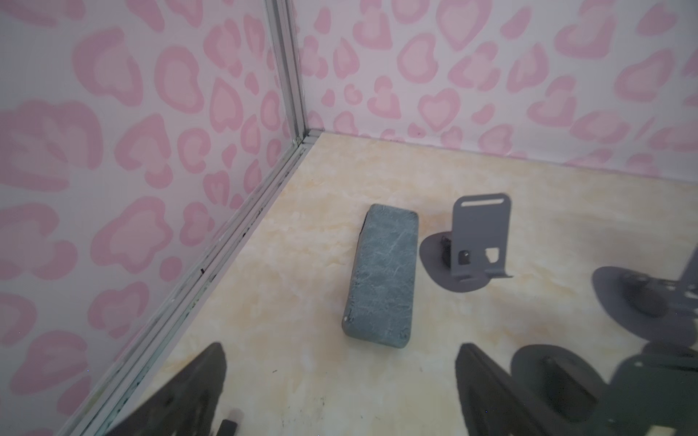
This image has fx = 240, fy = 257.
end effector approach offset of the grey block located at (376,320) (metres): 0.107
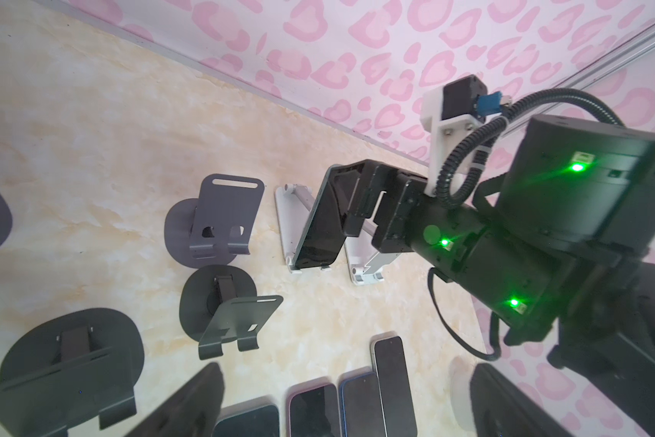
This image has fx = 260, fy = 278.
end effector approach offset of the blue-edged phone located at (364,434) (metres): 0.135
